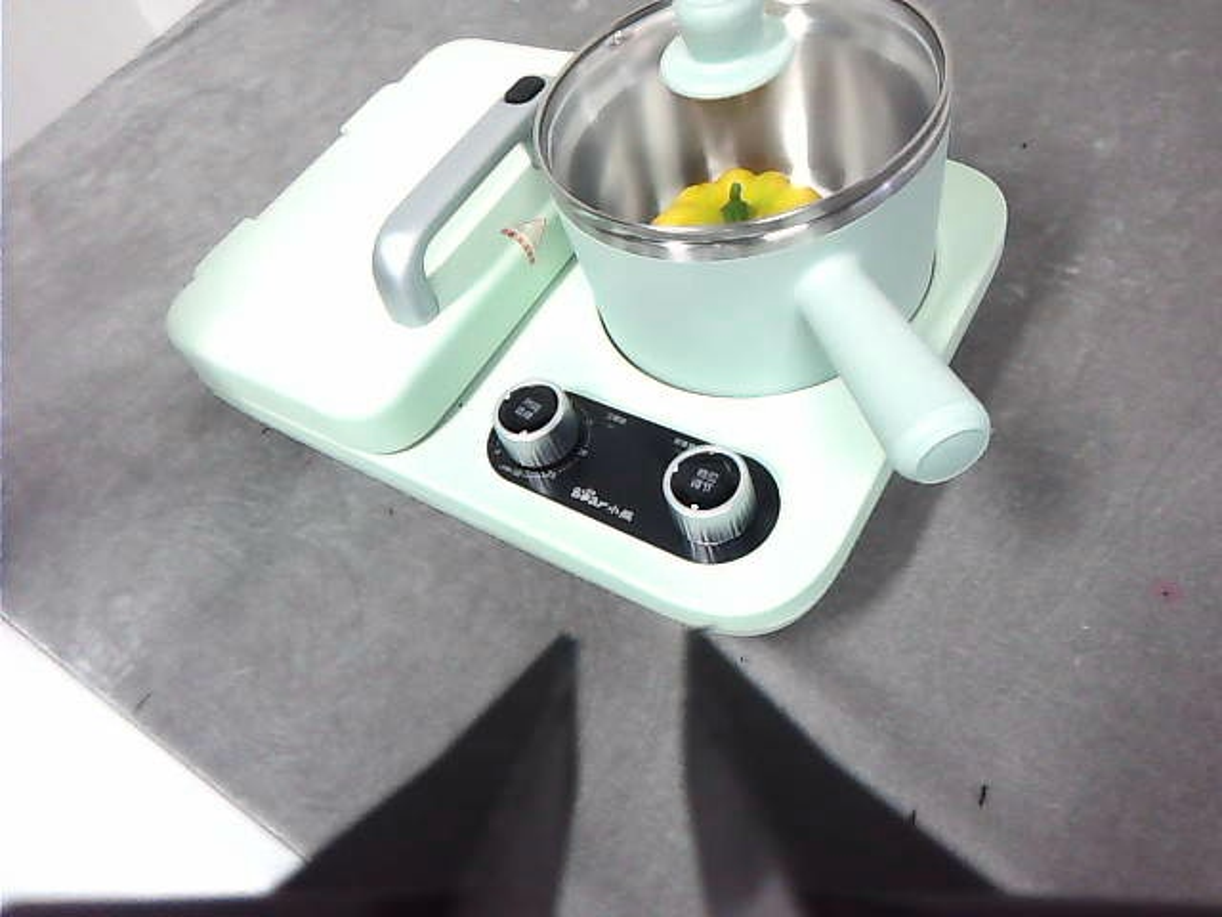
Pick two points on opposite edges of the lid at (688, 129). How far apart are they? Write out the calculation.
Real size ≈ 15.2 cm
Edges: (535, 129), (946, 129)
Apparent size = 946 − 535 = 411 px
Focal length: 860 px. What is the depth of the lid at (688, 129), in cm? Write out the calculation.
Depth = focal length × real size / apparent size = 860 × 15.2 / 411 = 31.8 cm
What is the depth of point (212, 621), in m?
0.428
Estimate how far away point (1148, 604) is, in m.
0.329
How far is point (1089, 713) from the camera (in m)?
0.312
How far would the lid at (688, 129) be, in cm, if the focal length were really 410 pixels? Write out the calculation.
Depth = focal length × real size / apparent size = 410 × 15.2 / 411 = 15.2 cm
